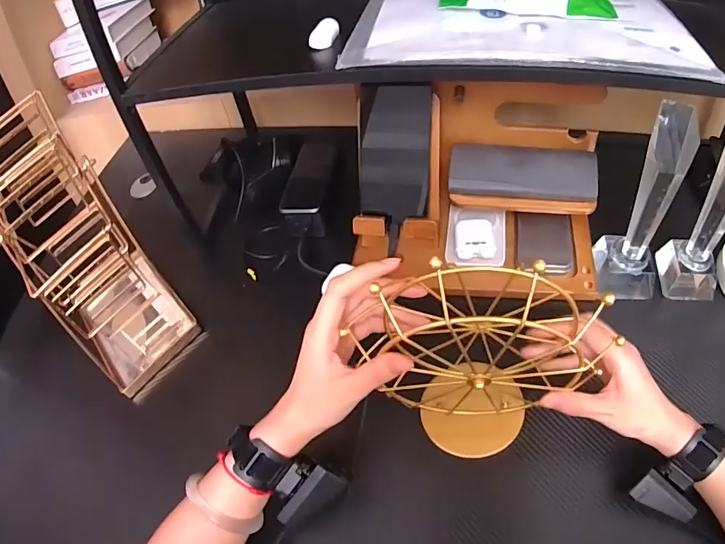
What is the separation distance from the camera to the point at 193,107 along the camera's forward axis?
0.751 m

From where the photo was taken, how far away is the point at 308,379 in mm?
322

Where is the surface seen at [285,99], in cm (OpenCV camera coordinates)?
(-14.2, -29.6, 76.3)

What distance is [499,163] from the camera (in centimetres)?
46.4

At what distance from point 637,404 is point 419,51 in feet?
1.071

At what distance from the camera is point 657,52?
0.289 m

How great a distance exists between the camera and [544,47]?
0.311 m

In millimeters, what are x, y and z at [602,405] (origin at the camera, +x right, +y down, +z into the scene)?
(179, 107, 310)

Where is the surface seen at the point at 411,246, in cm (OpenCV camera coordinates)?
(5.5, -2.8, 51.4)

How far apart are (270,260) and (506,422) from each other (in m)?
0.322

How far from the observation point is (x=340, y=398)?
314 mm

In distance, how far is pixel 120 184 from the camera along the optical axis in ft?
2.320

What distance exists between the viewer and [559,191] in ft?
1.460

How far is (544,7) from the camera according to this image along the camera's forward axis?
35.8cm
